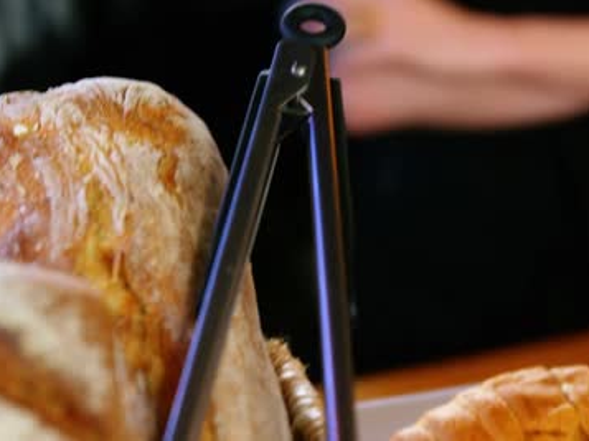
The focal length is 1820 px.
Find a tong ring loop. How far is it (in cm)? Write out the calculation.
Pixel: (317, 17)
Opposite edges: (281, 18), (343, 28)
Span in pixels = sqrt((343 - 281)^2 + (28 - 18)^2) = 63 px
True span ≈ 2.6 cm
Distance = focal length * true span / span in pixels = 1820 * 2.6 / 63 = 75.1 cm
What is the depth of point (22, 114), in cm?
77.0
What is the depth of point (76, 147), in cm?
76.3
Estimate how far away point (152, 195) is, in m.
0.757
